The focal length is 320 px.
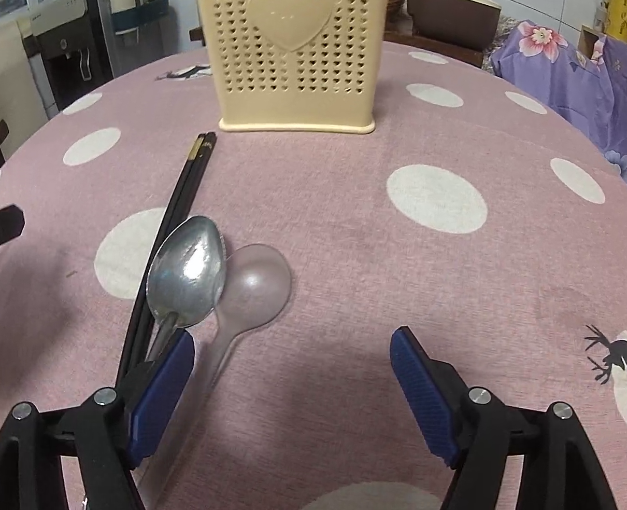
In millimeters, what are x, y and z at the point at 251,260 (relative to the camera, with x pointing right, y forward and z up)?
(-30, 155, -3)

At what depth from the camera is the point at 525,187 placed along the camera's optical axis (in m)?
0.211

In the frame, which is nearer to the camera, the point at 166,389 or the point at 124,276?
the point at 166,389

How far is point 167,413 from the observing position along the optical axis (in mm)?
81

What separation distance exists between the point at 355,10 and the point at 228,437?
251mm

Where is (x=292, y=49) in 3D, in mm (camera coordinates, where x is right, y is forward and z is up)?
(-13, 194, 147)

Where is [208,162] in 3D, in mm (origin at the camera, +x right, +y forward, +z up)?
(-77, 219, 68)

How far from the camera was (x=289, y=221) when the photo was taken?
7.09 inches

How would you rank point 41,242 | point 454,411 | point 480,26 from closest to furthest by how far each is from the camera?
point 454,411
point 41,242
point 480,26

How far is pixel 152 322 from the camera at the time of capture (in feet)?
0.442

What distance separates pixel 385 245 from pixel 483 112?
0.841 ft

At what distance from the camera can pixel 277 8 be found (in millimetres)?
167

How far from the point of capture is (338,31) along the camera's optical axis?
18.3 cm

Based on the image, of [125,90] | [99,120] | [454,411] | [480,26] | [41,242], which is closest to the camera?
[454,411]

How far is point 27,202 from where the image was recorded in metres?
0.198

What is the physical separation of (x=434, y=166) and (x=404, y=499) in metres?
0.211

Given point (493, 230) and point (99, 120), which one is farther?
point (99, 120)

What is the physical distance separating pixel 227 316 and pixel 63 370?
9.1 cm

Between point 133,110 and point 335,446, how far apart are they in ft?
1.238

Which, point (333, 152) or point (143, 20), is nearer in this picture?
point (333, 152)

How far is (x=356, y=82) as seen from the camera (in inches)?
8.43

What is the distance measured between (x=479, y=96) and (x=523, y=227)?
25.2cm

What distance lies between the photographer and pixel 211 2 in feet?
0.530
